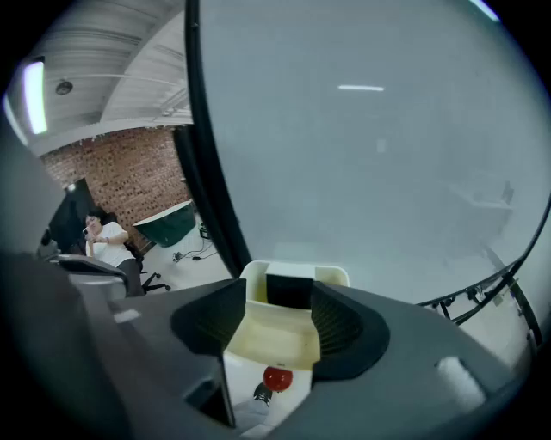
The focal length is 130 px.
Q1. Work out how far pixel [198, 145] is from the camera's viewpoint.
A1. Depth: 4.2 inches.

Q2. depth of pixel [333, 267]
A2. I'd estimate 5.7 inches.

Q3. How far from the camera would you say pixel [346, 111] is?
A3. About 2.9 inches.

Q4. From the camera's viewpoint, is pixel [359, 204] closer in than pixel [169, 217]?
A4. Yes

